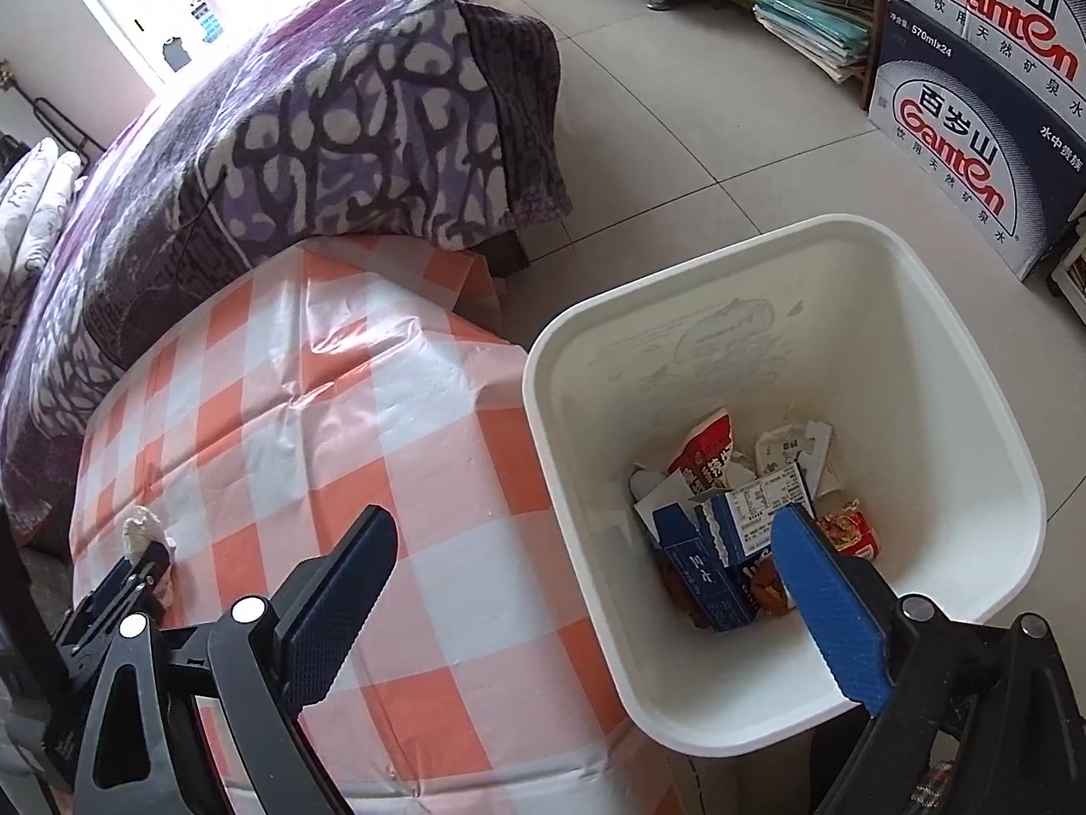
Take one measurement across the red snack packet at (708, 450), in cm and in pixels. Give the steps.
Actual size: about 4.3 cm
Opposite edges: (686, 437), (728, 463)
Size in the image = sqrt((728 - 686)^2 + (463 - 437)^2) = 49 px
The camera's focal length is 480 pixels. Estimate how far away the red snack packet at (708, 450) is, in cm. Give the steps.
Distance from the camera = focal length * actual size / size in the image = 480 * 4.3 / 49 = 42.1 cm
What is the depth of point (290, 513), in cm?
22.9
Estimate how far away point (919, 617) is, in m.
0.06
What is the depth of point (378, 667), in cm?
18.6
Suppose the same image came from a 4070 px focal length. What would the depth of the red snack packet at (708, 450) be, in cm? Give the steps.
Distance from the camera = focal length * actual size / size in the image = 4070 * 4.3 / 49 = 357.2 cm
